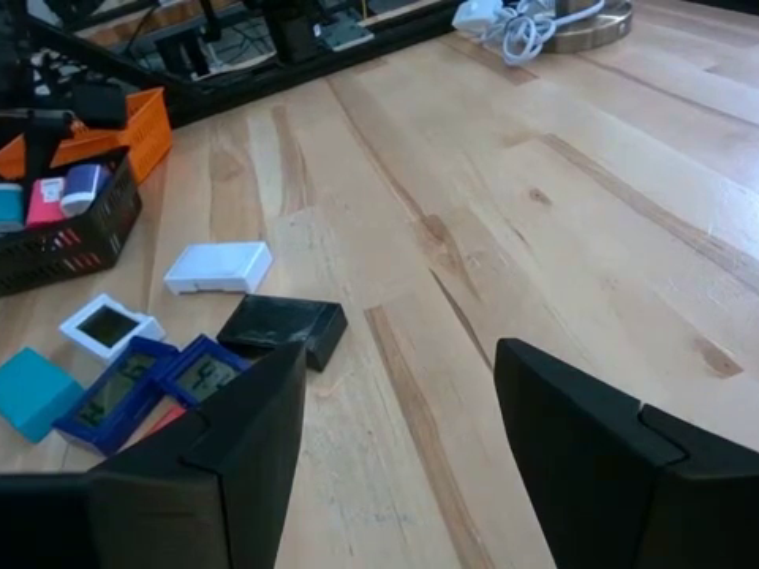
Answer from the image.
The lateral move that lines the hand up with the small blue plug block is one hundred ninety-four millimetres to the left.
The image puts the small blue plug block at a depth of two hundred eighty-one millimetres.
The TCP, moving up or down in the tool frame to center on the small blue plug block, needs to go ninety-eight millimetres down.
